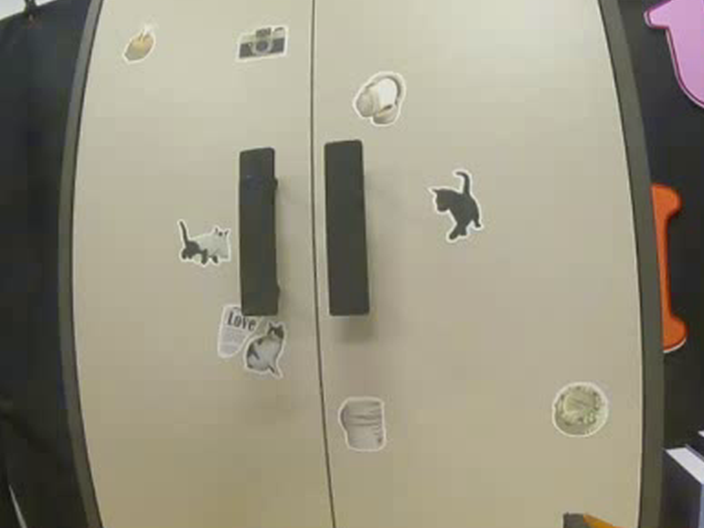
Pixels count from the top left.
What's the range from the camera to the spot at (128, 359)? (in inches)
21.3

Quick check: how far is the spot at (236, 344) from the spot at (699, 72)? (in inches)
39.5

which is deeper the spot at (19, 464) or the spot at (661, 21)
spot at (19, 464)

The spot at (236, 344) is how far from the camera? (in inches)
20.3

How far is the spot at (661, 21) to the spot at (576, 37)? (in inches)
28.0

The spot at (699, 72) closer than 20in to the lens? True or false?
False

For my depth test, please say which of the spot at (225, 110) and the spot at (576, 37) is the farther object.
spot at (225, 110)

